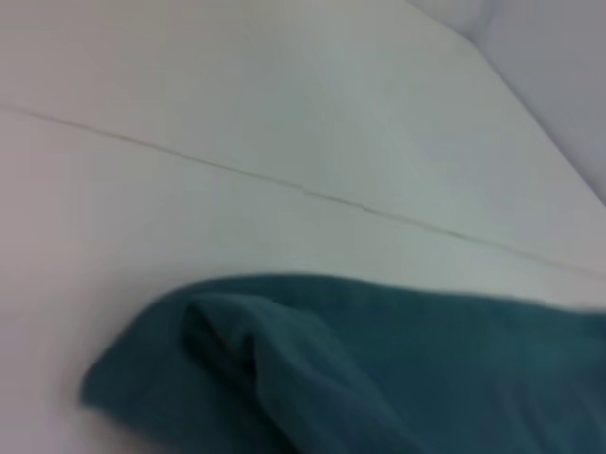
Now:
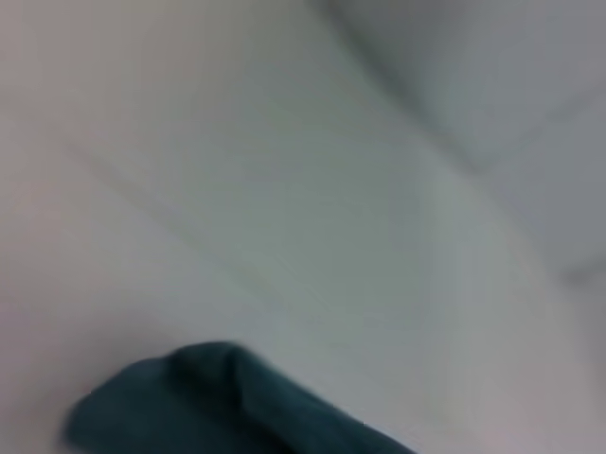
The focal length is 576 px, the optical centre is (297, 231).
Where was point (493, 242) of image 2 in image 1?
[405, 13]
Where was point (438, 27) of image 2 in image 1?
out of view
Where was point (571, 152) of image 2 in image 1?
out of view
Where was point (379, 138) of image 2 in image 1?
out of view
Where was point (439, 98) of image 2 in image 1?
out of view
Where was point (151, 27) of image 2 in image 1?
out of view
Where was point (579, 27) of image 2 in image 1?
out of view
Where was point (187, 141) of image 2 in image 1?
out of view
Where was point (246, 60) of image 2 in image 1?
out of view
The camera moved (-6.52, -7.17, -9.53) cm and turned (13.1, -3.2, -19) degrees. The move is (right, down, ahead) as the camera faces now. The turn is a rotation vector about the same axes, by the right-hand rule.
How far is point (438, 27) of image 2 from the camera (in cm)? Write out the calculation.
In image 1: out of view, so can't triangulate
Estimated depth ≈ 86.4 cm
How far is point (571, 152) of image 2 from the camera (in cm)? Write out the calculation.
In image 1: out of view, so can't triangulate
Estimated depth ≈ 101.2 cm
